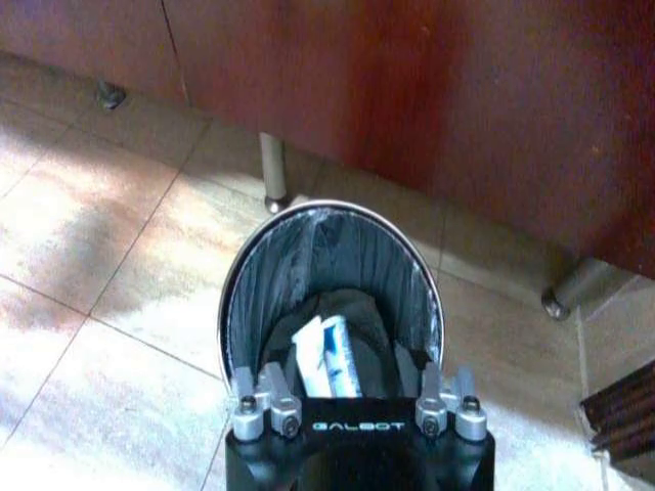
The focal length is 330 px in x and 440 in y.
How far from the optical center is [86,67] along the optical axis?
1.883 ft

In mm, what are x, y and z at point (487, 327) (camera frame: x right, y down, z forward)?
(305, 106, 651)

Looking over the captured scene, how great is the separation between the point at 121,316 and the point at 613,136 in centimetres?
76.5

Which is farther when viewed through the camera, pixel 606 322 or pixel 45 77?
pixel 45 77

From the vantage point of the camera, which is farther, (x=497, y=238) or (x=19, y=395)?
(x=497, y=238)

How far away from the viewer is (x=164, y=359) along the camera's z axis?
0.57 m

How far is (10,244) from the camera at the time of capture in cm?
63.9

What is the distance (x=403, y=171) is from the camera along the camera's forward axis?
1.704 feet

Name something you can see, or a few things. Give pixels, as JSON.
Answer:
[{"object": "trash bin", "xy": [251, 276]}]

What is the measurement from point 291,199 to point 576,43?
531 mm

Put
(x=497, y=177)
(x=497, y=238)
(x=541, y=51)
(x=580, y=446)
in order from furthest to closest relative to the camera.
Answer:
(x=497, y=238) > (x=580, y=446) > (x=497, y=177) > (x=541, y=51)

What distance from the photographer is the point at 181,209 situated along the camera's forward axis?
705 mm

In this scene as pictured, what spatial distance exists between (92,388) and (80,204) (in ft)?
1.02

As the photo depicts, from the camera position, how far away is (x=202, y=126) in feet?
2.65

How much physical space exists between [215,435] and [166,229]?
13.12 inches

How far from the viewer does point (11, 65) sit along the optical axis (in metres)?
0.85

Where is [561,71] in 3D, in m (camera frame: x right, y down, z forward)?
(0.253, -0.153, 0.365)

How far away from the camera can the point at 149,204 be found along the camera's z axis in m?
0.70
